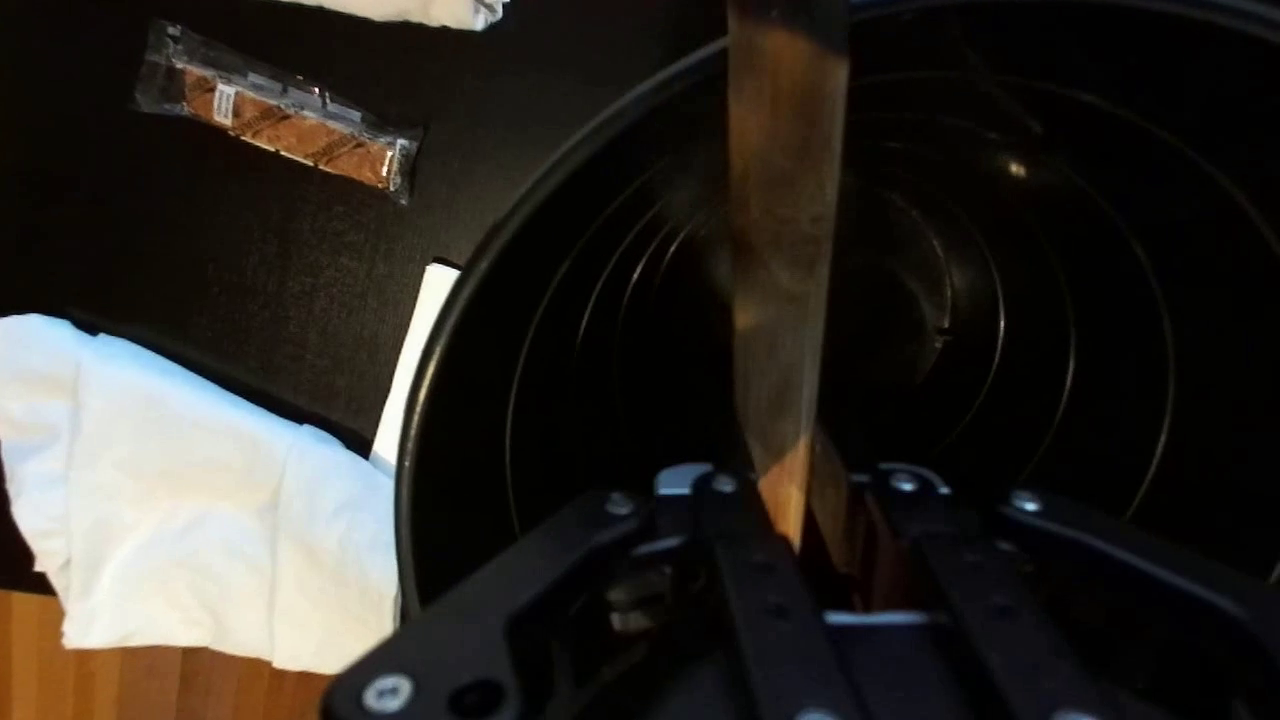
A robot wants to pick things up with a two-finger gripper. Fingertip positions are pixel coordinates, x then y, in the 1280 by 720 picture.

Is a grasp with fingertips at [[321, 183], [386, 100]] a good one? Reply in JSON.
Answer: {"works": true}

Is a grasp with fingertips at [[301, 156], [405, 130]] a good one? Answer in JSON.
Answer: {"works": false, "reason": "too_narrow"}

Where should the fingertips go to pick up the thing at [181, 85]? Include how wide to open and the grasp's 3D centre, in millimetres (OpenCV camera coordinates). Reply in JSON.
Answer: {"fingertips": [[277, 165], [363, 95]], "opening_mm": 69, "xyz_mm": [-187, -134, 422]}

